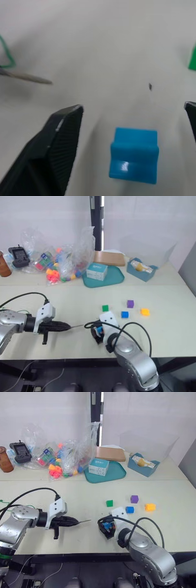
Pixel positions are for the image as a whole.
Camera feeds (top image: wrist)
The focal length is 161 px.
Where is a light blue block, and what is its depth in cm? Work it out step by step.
Position in the image: (134, 154)
Edges: (132, 181), (136, 129)
Apparent size = √((136 - 132)² + (181 - 129)²) = 52 px
True size ≈ 3.2 cm
Depth = focal length · true size / apparent size = 161 · 3.2 / 52 = 9.9 cm
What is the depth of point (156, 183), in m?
0.107
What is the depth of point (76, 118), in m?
0.089
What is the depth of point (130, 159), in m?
0.103
